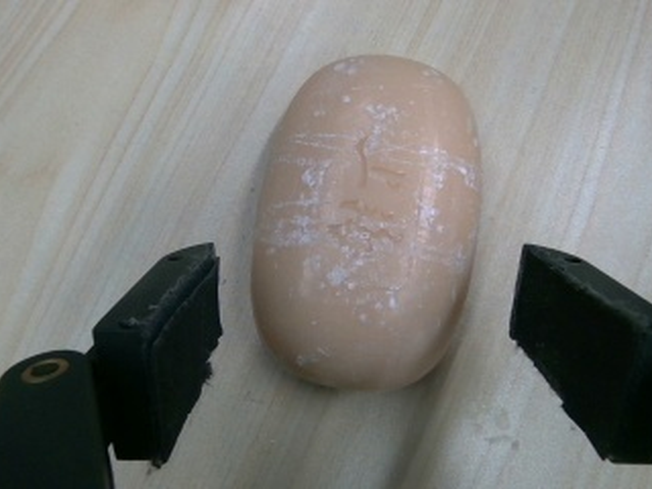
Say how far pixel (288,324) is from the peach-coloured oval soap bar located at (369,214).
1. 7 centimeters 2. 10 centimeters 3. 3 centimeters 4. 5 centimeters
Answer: 3
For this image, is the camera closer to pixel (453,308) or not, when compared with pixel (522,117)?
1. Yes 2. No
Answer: 1
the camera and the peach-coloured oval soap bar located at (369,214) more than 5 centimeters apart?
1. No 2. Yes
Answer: 2
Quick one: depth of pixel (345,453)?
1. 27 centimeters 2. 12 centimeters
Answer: 2
